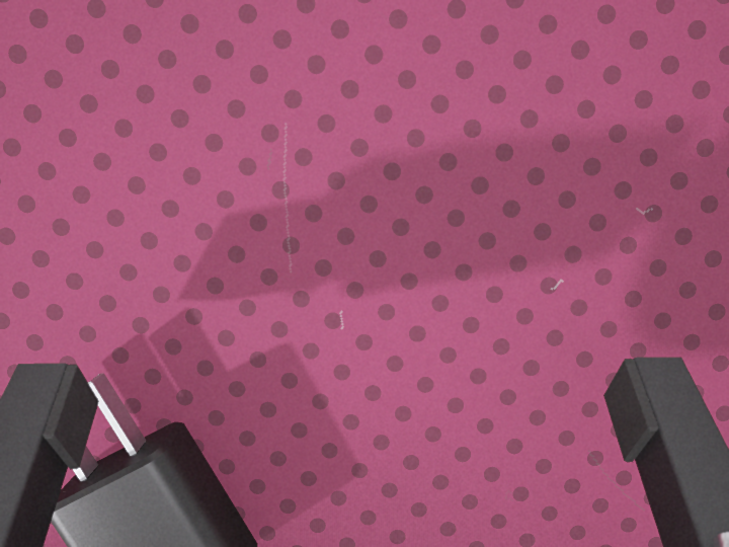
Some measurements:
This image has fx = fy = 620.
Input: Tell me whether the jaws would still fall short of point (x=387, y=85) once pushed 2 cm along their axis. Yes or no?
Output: Yes.
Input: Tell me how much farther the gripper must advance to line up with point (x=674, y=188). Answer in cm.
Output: 3.8
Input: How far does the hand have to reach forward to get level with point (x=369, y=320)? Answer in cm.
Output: 2.0
